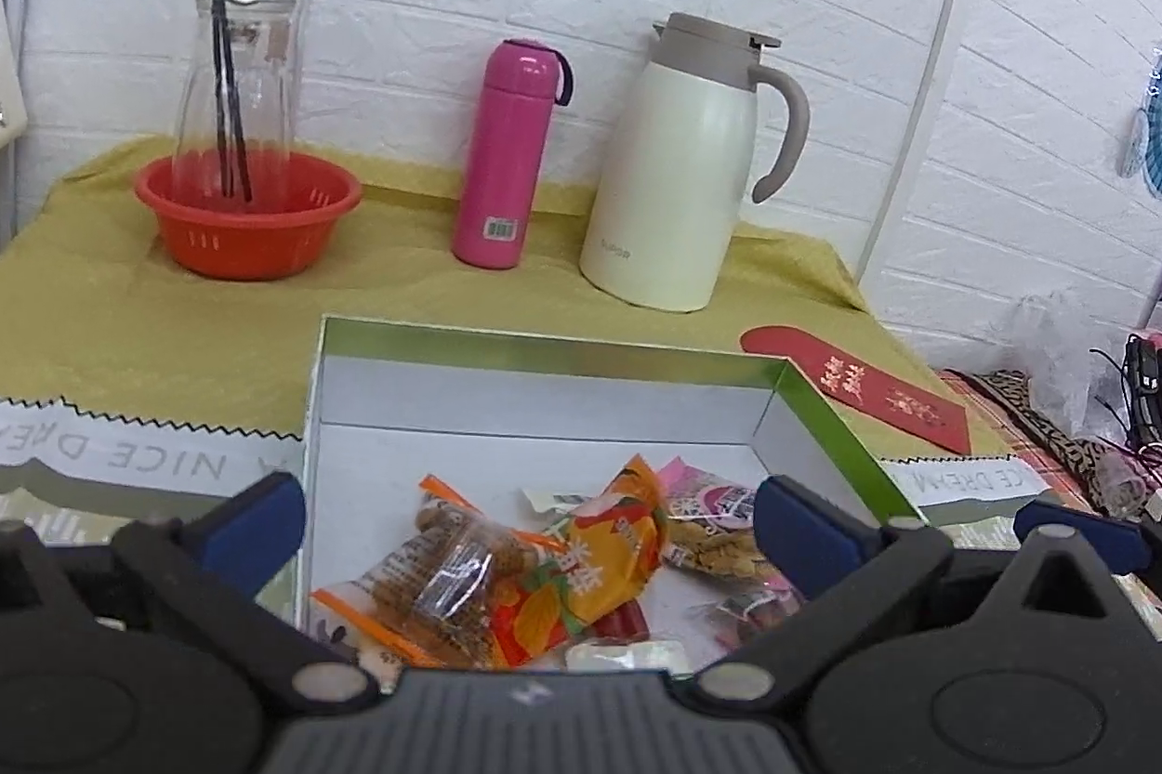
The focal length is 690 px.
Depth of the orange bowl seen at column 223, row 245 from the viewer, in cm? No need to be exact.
46

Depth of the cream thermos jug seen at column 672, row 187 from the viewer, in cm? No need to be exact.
58

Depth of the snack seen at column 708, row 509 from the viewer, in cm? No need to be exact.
32

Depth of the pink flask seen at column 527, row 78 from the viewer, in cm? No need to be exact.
55

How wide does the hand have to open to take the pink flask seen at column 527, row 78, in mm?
62

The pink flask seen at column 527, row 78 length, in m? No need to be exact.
0.20

